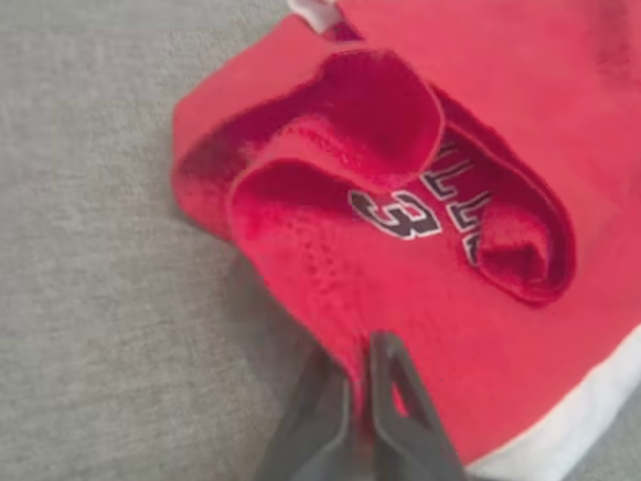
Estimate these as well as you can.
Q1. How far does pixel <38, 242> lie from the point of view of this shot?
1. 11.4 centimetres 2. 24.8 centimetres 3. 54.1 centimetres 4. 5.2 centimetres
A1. 1. 11.4 centimetres

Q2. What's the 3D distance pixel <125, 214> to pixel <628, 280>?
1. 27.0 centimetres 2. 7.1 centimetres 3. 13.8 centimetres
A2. 3. 13.8 centimetres

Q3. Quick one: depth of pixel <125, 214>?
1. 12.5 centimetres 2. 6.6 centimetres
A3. 1. 12.5 centimetres

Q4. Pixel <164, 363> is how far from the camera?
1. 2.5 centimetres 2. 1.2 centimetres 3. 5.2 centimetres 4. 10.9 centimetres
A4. 4. 10.9 centimetres

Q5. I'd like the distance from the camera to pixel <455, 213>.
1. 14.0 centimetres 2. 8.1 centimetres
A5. 1. 14.0 centimetres

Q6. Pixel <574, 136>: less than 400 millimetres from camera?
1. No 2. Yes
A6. 2. Yes

